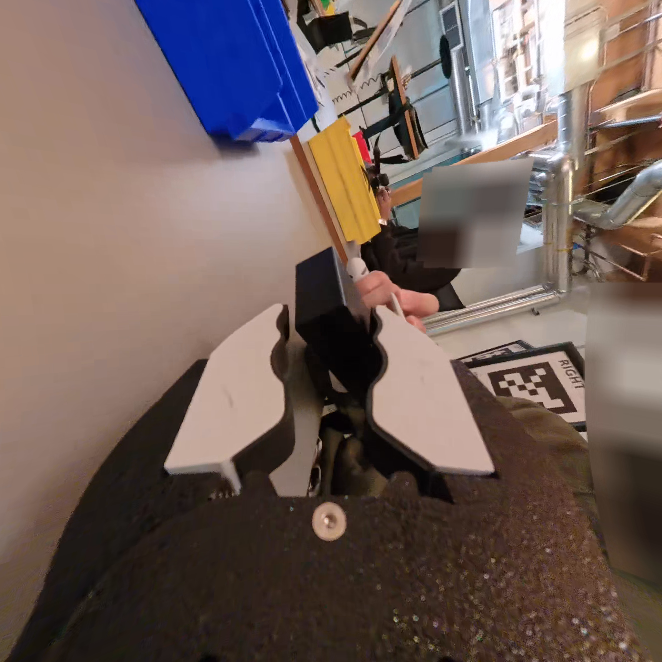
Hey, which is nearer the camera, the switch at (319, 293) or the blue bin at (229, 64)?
The switch.

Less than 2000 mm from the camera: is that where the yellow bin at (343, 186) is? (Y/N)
Y.

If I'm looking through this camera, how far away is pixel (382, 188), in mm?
1186 mm.

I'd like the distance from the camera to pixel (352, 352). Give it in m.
0.13 m.

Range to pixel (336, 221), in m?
0.75 m.

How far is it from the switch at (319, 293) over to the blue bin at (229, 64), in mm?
298 mm.

